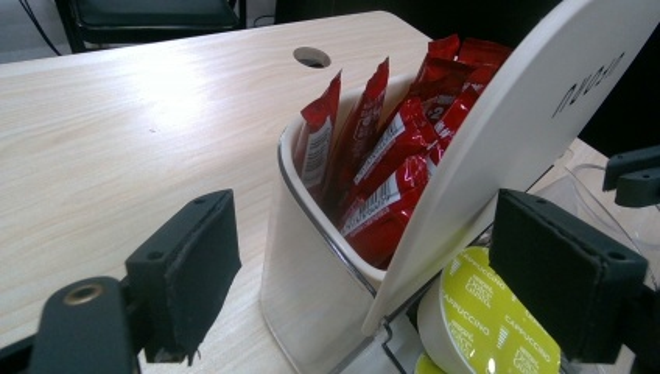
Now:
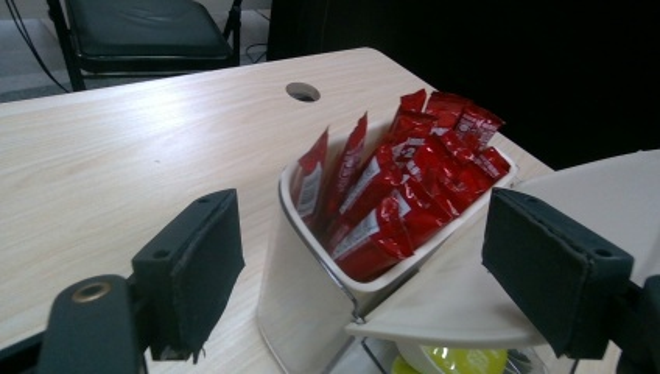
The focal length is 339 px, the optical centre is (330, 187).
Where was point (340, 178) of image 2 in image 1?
[355, 140]
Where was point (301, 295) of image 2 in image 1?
[306, 281]
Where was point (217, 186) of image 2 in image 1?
[216, 158]
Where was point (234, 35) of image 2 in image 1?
[240, 3]
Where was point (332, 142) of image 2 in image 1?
[345, 97]
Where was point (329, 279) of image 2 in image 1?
[340, 264]
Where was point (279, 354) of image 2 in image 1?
[284, 343]
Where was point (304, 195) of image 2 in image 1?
[310, 159]
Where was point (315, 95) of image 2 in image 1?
[325, 61]
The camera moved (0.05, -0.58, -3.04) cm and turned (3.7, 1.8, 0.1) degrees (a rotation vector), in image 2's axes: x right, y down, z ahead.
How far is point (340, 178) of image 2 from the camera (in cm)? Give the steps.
In image 1: (355, 140)
Lens distortion: small
Corrected for the turn = (355, 140) rotated by (-3.7, -1.8, -0.1) degrees = (344, 162)
Shift in y = 162 − 178 = -16 px
Pixels from centre = 162 − 187 = -25 px
Depth = (focal length × move down − pixels from centre × move ahead) / shift = (339 × (-0.58) − (-25) × (-3.04)) / (-16) = (-196.62 − 76) / (-16) = -272.62 / (-16) = 17.0 cm
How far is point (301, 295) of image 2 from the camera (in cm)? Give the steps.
In image 1: (306, 281)
Lens distortion: small
Corrected for the turn = (306, 281) rotated by (-3.7, -1.8, -0.1) degrees = (295, 305)
Shift in y = 305 − 295 = 10 px
Pixels from centre = 305 − 187 = 118 px
Depth = (focal length × move down − pixels from centre × move ahead) / shift = (339 × (-0.58) − 118 × (-3.04)) / 10 = (-196.62 − (-358.72)) / 10 = 162.1 / 10 = 16.2 cm
